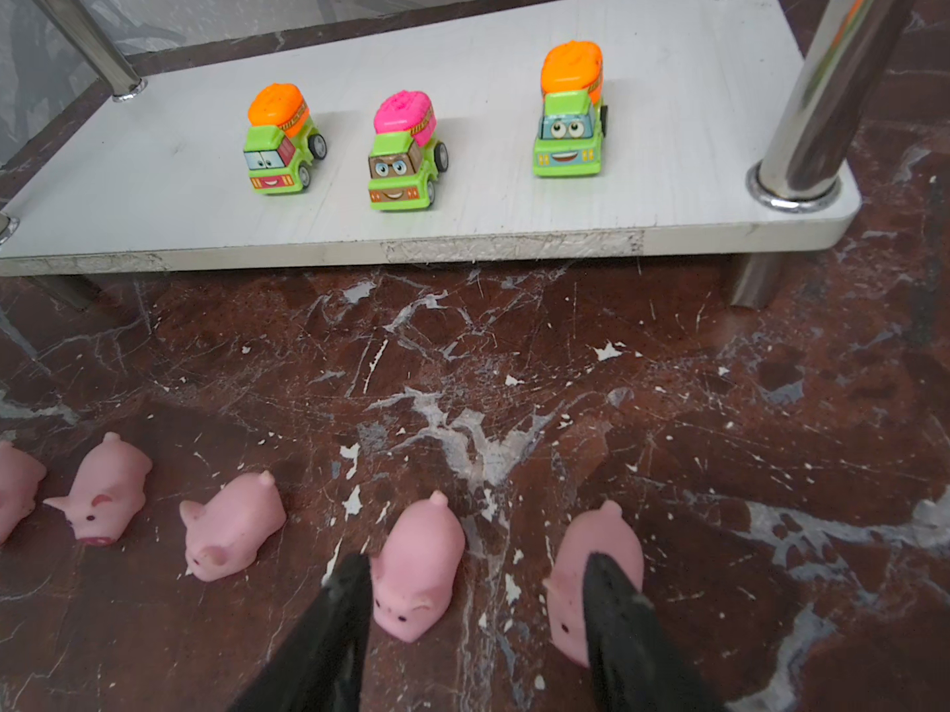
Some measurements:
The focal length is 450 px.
(1) After rotating the image 180 degrees, would the pig at (102, 504) be shown lower than the pink-cab truck at (410, 157)?
Solution: no
(2) After a quarter turn clockwise of the image, which of the pig at (102, 504) or the pink-cab truck at (410, 157) lies closer to the left edge?
Solution: the pig
